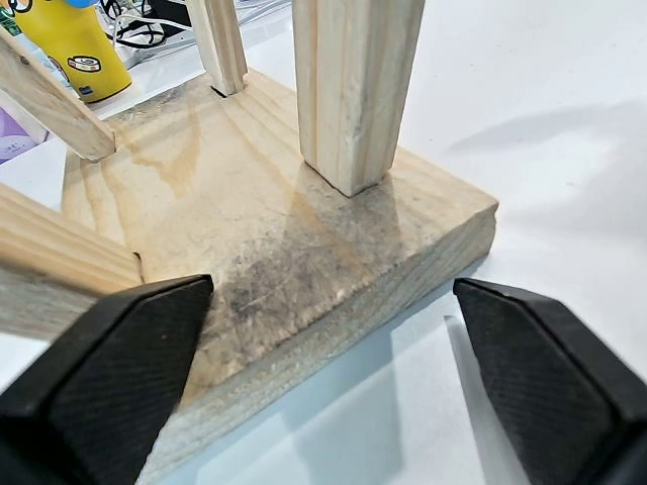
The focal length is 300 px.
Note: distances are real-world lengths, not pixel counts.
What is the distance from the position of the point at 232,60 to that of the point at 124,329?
0.656 ft

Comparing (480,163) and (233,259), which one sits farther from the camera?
(480,163)

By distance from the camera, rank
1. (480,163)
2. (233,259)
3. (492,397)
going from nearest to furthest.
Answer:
(492,397)
(233,259)
(480,163)

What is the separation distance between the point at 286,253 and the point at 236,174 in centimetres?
6.2

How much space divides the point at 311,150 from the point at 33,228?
8.9cm

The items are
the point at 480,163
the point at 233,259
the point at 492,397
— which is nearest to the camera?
the point at 492,397

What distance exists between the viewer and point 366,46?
0.08 m

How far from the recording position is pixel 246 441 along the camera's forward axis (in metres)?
0.10

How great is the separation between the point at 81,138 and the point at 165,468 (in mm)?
182

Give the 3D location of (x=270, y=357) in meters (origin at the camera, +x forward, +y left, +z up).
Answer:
(0.083, 0.016, -0.025)

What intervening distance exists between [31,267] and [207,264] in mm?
45

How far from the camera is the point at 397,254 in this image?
9.5 cm

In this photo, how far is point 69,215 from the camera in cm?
14.9

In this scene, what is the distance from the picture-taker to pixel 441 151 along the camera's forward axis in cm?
16.9

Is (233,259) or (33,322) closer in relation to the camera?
(33,322)

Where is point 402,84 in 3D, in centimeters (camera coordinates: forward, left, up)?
(9.9, -2.4, 5.8)

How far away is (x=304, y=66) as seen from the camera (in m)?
0.10

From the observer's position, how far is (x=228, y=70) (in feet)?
0.65

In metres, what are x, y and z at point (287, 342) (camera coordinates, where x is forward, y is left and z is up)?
(0.083, 0.012, -0.021)

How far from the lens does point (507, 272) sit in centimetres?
11.7

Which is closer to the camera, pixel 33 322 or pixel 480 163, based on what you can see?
pixel 33 322

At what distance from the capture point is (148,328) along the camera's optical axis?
67mm
